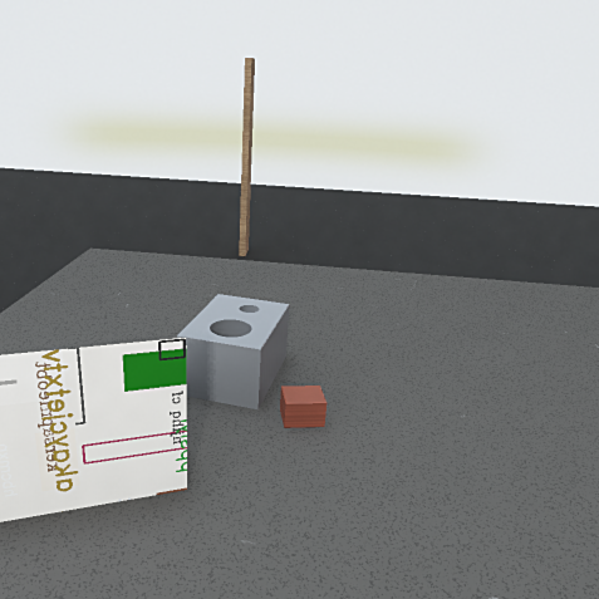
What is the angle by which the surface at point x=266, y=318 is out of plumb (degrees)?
About 90 degrees.
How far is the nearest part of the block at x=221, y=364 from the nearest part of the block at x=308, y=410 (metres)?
About 0.013 m.
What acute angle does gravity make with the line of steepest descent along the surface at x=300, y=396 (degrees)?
About 89 degrees.
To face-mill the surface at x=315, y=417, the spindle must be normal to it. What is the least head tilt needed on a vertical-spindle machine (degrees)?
About 90 degrees.
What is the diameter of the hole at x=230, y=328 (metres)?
About 0.027 m.
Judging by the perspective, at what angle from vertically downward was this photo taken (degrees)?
About 68 degrees.
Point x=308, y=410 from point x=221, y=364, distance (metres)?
About 0.061 m.
